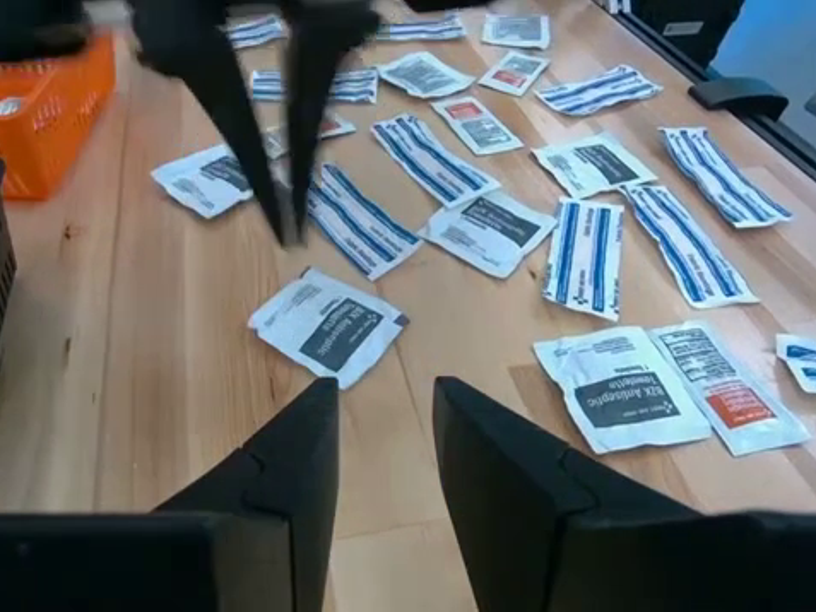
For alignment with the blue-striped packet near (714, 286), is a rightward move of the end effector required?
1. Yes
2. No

1

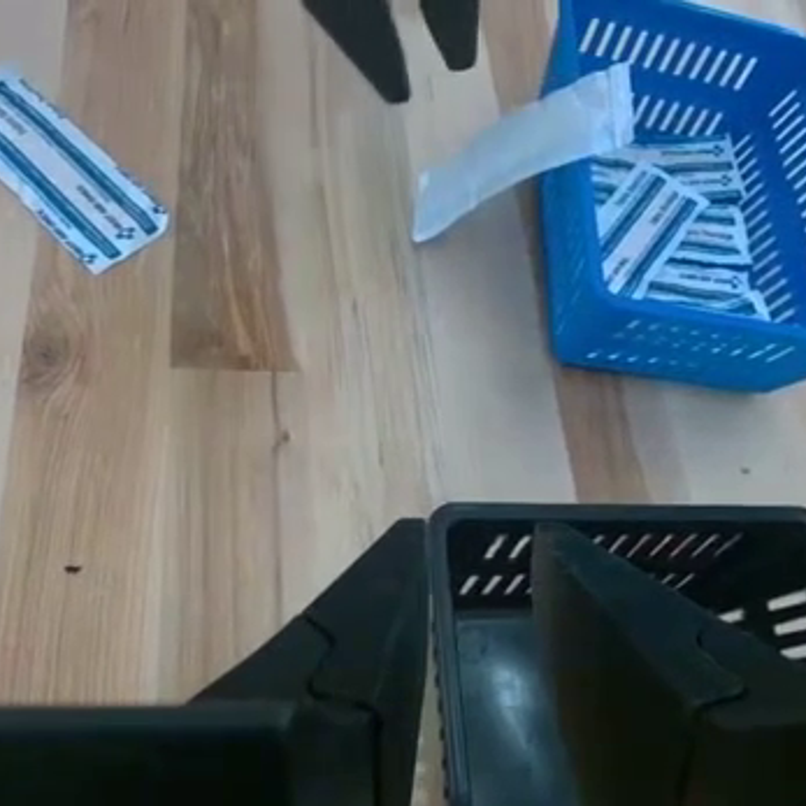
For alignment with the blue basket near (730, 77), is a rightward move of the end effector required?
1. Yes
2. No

1

